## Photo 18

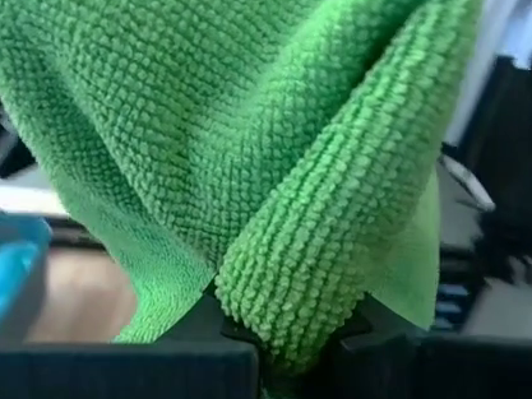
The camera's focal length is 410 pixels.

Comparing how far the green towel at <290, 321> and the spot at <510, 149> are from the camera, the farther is the spot at <510, 149>.
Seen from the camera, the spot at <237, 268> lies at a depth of 2.9 inches.
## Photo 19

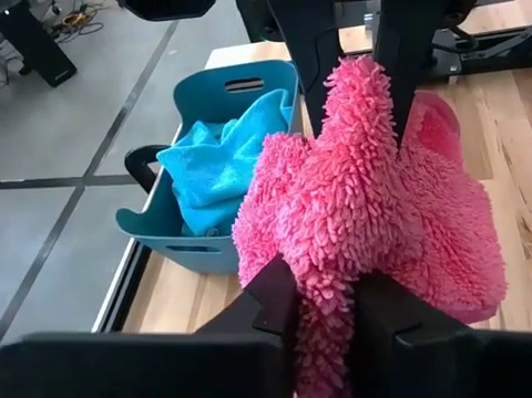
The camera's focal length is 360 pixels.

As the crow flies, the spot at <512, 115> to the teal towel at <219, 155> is 15.5 inches.
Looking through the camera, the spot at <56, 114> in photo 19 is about 106.4 inches away.
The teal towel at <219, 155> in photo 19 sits 18.0 inches from the camera.
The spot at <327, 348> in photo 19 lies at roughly 3.0 inches from the camera.
